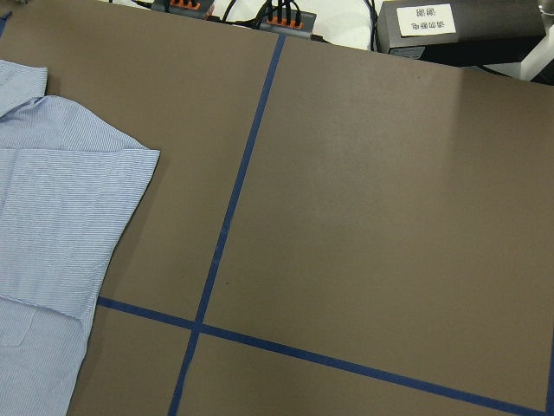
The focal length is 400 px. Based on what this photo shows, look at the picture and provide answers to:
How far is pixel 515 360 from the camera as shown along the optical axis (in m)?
0.444

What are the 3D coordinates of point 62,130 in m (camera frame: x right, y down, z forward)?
(-0.286, -0.101, 0.531)

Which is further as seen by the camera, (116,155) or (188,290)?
(116,155)

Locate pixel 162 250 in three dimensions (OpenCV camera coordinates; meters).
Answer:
(-0.142, 0.053, 0.490)

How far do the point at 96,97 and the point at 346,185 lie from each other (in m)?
0.356

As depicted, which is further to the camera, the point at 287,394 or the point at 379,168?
the point at 379,168

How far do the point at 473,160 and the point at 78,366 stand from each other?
1.747ft

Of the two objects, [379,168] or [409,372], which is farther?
[379,168]

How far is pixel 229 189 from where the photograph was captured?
1.656 ft

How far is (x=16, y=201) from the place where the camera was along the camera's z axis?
0.510m

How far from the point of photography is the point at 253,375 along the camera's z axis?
45.2 centimetres

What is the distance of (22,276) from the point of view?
0.485m

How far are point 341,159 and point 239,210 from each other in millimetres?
144

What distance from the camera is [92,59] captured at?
55.7 cm

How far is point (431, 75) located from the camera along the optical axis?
52.9cm

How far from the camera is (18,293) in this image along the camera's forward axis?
1.577ft

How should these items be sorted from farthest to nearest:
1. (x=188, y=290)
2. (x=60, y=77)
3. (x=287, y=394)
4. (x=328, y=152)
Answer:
(x=60, y=77)
(x=328, y=152)
(x=188, y=290)
(x=287, y=394)

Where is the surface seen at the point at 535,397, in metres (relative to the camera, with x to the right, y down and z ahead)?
(0.281, 0.208, 0.435)

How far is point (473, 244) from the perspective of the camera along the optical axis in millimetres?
476

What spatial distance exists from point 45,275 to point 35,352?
0.291 ft

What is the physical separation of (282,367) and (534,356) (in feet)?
0.924

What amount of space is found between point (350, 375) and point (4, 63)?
61.7 centimetres

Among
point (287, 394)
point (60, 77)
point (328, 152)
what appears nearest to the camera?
point (287, 394)
